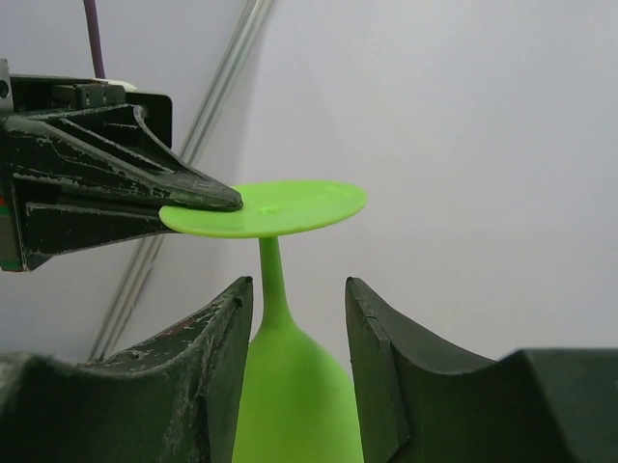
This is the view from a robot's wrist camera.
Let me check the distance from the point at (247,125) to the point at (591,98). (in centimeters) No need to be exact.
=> 54 centimeters.
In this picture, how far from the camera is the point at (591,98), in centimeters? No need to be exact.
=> 41 centimeters.
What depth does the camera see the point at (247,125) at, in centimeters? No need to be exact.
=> 73 centimeters.
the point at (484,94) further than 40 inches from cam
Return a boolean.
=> False
